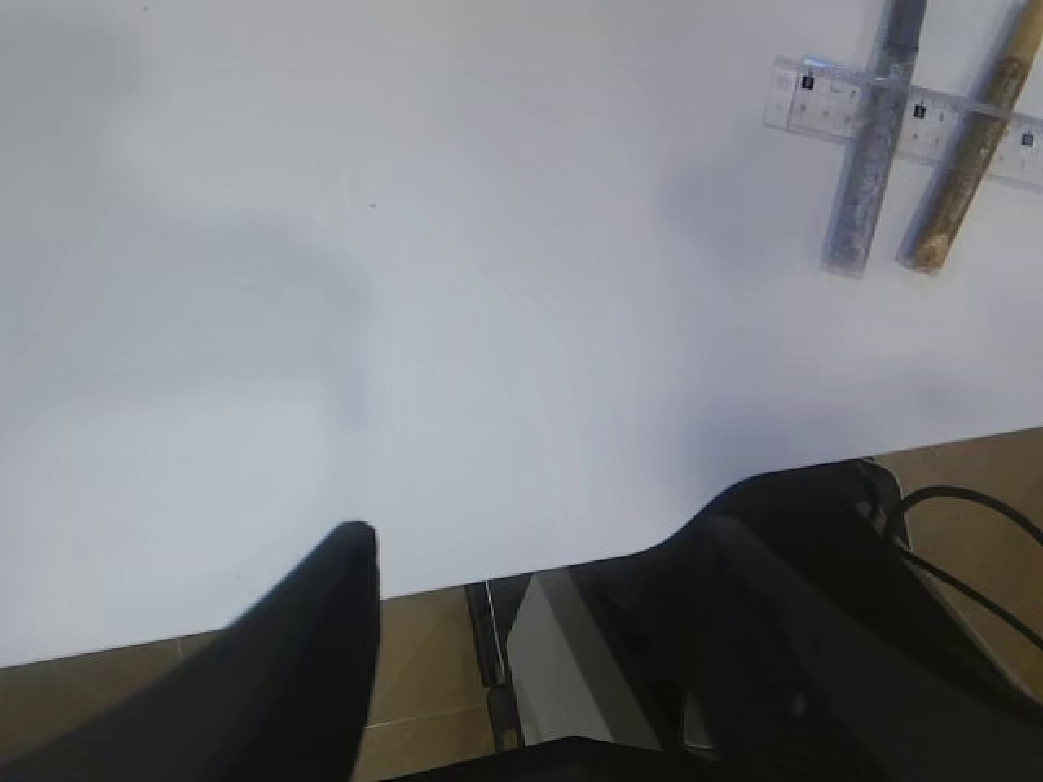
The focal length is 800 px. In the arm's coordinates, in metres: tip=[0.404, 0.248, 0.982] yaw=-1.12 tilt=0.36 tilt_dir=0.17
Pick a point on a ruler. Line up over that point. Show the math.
Ruler: at (911, 121)
Going straight down, the gripper lands at: (477, 427)
Error right in the picture ~ 0.182 m
Error up in the picture ~ 0.131 m
Picture right, in the arm's axes = (cos(yaw), sin(yaw)) = (cos(-1.12), sin(-1.12)) = (0.436, -0.900)
Picture up, in the arm's axes = (-sin(yaw), cos(yaw)) = (0.900, 0.436)
Move = error right * picture right + error up * picture up = 0.182 * (0.436, -0.900) + 0.131 * (0.900, 0.436) = (0.197, -0.107) m
Goal = tip + move = (0.404, 0.248) + (0.197, -0.107) = (0.601, 0.141) m
Length of the move = sqrt(0.197**2 + (-0.107)**2) = 0.224 m
Lined up already (within 0.02 m)? 0.224 >= 0.02, so no
